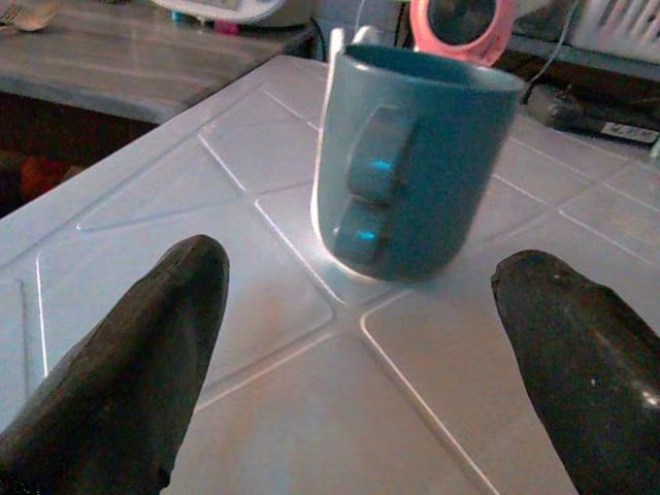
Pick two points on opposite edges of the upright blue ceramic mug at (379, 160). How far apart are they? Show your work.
Actual size ~ 7.3 cm
Edges: (319, 147), (486, 185)
Size in pixels = sqrt((486 - 319)**2 + (185 - 147)**2) = 171 px
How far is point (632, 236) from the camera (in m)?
0.274
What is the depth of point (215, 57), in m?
0.489
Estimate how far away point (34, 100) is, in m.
0.358
